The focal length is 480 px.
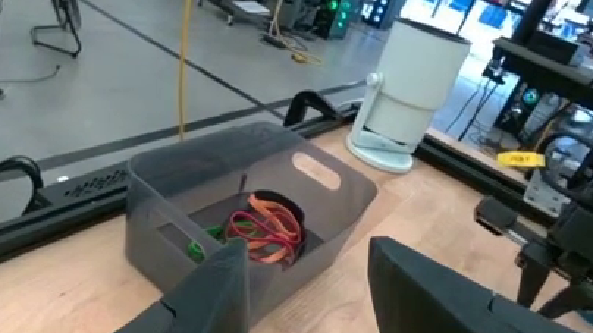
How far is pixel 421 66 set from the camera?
1.992 feet

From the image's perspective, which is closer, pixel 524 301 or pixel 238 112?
pixel 524 301

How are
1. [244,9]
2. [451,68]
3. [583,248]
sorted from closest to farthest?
[583,248] → [451,68] → [244,9]

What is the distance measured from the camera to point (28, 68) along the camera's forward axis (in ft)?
7.946

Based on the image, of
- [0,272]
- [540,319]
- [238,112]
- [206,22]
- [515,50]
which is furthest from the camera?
[206,22]

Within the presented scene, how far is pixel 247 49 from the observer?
3987mm

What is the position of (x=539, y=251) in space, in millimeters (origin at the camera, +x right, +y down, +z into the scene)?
(214, 75, 434)

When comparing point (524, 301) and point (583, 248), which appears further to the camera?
point (524, 301)

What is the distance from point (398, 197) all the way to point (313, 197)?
18.4 centimetres

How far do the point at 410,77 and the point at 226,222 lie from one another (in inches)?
13.08

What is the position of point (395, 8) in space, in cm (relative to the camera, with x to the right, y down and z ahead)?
(108.4, -174.9, 533.6)

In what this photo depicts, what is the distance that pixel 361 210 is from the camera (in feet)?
1.413

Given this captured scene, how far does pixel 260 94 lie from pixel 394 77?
103.46 inches

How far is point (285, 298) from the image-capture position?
1.253ft

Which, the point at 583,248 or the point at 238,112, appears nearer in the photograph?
the point at 583,248

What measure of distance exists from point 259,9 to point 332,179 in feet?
15.050

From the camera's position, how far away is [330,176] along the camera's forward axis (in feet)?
1.522

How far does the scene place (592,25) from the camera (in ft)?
4.105

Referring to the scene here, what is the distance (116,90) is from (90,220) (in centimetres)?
236.5

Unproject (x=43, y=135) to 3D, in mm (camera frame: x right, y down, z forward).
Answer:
(-1084, -132, 1954)

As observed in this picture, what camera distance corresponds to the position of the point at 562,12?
4.090 ft

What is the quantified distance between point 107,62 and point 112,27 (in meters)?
0.688

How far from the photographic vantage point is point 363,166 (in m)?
0.664
